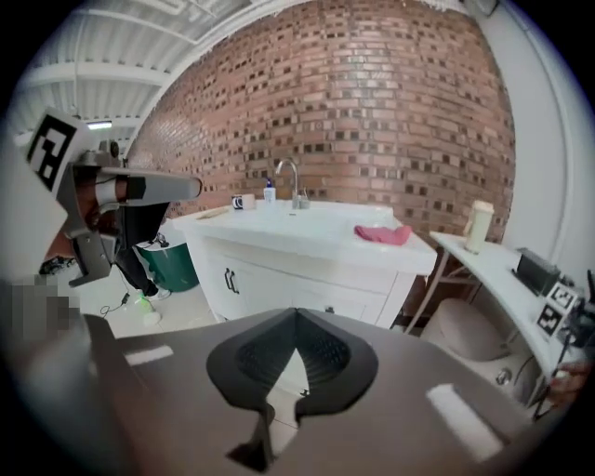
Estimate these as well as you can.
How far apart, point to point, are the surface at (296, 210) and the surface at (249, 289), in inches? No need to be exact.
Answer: 19 inches
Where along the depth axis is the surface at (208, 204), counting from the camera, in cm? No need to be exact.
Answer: 114 centimeters
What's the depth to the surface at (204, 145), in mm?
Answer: 940 millimeters
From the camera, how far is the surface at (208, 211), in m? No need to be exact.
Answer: 0.75 meters
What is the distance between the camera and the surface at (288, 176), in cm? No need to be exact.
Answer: 80 centimeters
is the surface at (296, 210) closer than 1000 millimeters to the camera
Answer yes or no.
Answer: yes
